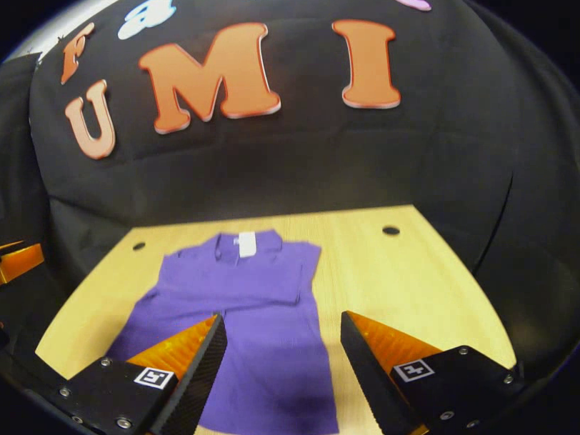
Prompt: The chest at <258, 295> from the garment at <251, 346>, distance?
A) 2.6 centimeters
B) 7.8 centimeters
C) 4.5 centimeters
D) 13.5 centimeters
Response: D

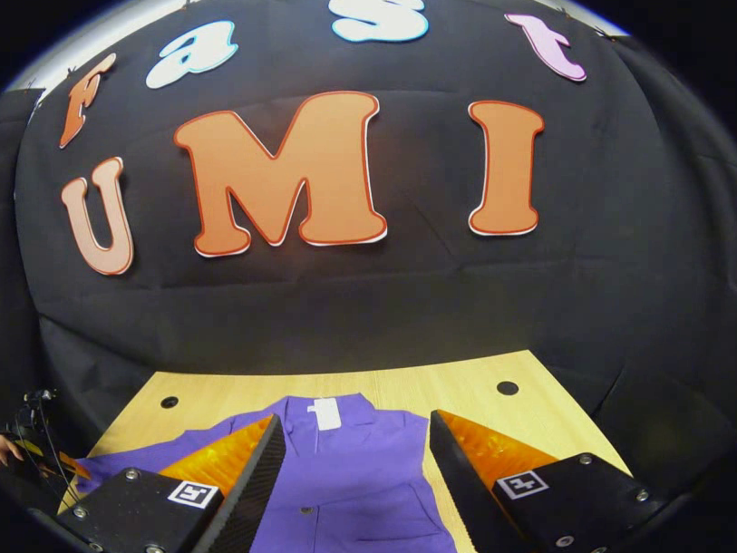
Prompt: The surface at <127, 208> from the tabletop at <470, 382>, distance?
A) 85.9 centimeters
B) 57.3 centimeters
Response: A

